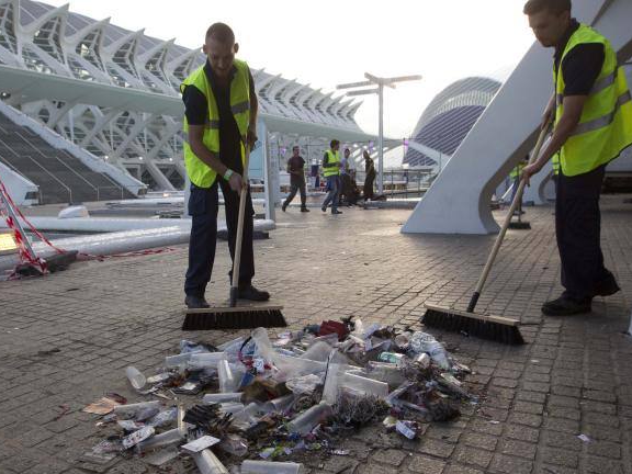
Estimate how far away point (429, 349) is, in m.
2.748
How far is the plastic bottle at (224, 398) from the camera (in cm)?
227.5
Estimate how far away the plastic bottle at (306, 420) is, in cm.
203.3
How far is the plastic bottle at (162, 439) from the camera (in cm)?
195.4
